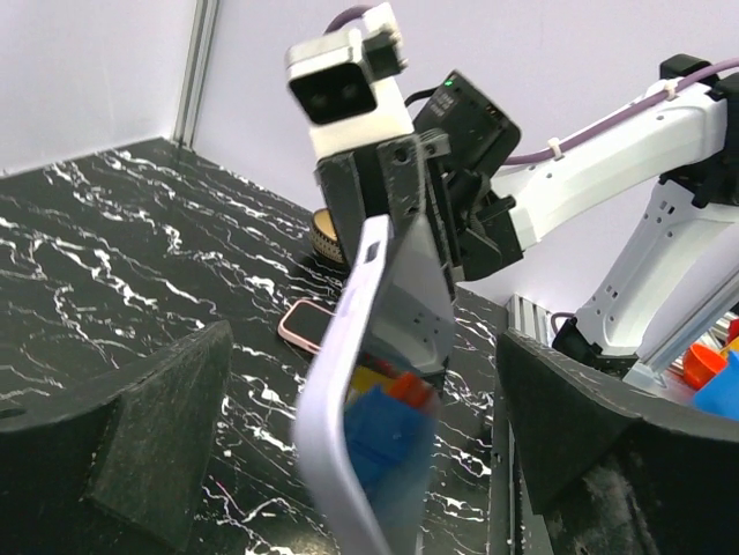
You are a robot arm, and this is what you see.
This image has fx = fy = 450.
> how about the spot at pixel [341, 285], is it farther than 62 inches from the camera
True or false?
false
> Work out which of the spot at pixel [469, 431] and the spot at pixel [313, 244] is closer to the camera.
the spot at pixel [469, 431]
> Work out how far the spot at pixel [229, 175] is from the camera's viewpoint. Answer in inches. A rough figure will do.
~32 inches
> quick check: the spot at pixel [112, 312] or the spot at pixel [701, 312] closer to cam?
the spot at pixel [112, 312]
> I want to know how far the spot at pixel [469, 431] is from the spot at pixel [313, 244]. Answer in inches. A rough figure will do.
~14 inches
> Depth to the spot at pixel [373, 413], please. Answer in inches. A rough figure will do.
~5 inches
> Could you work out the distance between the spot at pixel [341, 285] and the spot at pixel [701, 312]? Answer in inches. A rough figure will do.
~25 inches
